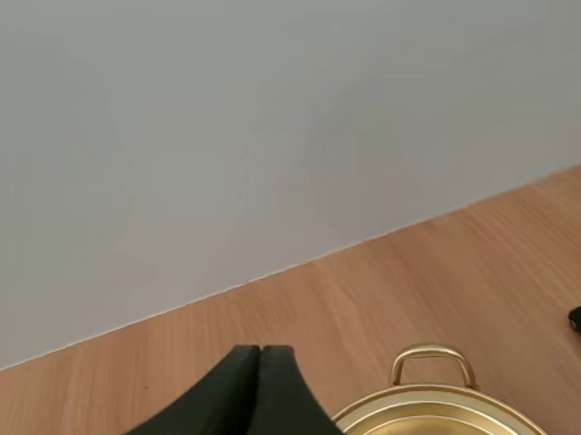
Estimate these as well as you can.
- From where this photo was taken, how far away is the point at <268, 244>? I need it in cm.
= 51.9
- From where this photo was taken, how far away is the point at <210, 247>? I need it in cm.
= 50.4
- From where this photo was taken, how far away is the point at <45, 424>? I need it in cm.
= 45.9
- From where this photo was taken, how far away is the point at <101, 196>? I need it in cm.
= 44.6
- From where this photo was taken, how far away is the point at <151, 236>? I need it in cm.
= 48.2
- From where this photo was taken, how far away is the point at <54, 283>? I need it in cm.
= 48.6
